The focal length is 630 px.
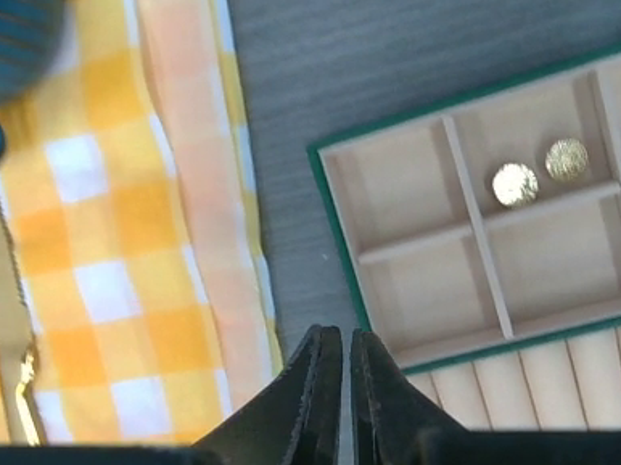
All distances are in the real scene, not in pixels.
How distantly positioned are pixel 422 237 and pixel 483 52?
70 mm

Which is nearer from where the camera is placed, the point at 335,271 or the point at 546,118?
the point at 546,118

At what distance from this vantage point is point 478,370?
22.1 cm

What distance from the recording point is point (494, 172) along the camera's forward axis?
22.8cm

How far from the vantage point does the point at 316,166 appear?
0.241 meters

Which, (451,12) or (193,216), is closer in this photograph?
(451,12)

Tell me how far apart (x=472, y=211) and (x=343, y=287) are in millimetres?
60

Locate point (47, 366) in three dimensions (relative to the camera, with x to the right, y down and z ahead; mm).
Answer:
(-116, 59, 283)

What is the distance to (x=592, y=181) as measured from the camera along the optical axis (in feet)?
0.723

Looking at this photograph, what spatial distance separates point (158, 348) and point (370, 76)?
140 millimetres

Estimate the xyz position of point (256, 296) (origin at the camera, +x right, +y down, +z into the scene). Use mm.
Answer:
(-21, 26, 255)

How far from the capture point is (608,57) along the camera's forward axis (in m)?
0.206

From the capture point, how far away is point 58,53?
263 mm

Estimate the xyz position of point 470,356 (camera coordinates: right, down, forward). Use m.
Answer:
(0.057, 0.044, 0.220)

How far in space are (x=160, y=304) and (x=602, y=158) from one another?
0.181 m

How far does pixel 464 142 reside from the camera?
22.9cm

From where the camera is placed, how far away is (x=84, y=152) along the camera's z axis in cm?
26.5

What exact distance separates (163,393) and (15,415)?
0.246 feet

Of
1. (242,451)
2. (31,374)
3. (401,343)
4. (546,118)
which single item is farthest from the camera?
(31,374)

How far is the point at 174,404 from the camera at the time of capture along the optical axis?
268 mm

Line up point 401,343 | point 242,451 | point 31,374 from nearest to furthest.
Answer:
point 242,451 → point 401,343 → point 31,374

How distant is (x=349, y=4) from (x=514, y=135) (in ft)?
0.254

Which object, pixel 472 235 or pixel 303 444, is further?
pixel 472 235
